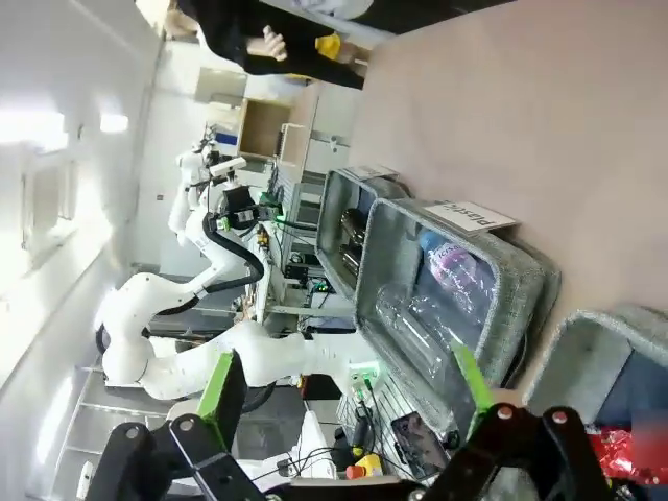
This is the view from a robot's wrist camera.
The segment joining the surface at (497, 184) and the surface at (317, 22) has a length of 776 mm.
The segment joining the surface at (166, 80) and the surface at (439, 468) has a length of 5766 mm.
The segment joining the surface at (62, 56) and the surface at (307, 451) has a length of 3369 mm.
